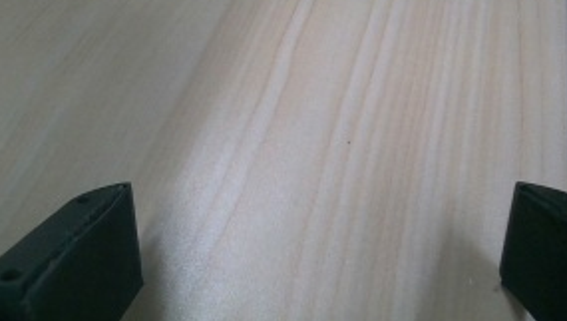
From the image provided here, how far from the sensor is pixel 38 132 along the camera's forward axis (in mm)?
122

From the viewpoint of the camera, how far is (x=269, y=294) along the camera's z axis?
0.337 feet

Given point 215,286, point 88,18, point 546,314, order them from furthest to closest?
point 88,18
point 215,286
point 546,314

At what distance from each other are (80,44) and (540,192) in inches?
5.32

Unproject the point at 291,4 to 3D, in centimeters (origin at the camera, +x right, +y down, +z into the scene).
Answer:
(0.3, -5.4, 15.2)

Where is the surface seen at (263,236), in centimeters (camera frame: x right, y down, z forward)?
(-0.5, 1.9, 11.0)

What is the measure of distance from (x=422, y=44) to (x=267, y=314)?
0.327 feet

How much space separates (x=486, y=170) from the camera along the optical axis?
0.401 feet

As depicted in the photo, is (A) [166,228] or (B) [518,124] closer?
(A) [166,228]

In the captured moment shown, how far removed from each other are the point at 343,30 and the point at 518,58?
5.9 cm

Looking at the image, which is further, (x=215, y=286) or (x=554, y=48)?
(x=554, y=48)

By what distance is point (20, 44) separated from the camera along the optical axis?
0.455 ft

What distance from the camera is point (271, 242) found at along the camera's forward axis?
0.358 feet

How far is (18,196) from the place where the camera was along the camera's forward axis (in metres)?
0.112

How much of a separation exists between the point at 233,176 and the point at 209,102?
0.026 meters

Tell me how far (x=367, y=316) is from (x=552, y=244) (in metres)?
0.043

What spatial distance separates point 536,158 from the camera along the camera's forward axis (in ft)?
0.411

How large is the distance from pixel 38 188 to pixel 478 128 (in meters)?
0.125

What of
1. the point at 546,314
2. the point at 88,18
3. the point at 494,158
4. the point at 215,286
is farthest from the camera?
the point at 88,18

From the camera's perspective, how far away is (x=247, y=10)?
0.150 m

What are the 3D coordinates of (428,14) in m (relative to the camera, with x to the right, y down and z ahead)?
(0.050, -0.050, 0.152)

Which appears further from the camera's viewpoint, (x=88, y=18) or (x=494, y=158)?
(x=88, y=18)

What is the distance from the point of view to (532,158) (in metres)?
0.125
